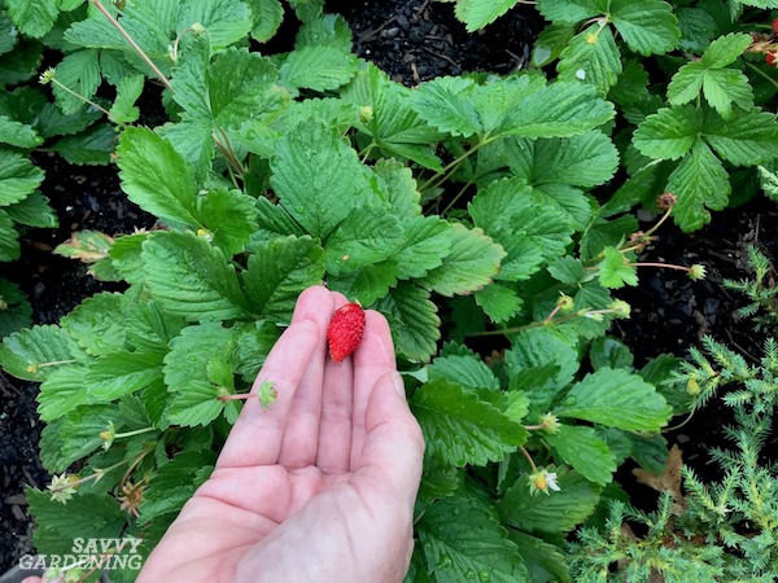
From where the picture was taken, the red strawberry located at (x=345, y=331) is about 36.7 cm away.
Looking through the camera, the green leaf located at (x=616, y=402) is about 41.8 cm away.
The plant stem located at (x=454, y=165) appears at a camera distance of 46.9 cm.
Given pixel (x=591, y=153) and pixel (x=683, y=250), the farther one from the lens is pixel (x=683, y=250).
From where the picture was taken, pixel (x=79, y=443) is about 41.6 cm away.
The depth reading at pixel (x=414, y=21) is 56.0 cm.
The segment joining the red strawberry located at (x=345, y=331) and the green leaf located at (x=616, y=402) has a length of 12.6 cm.
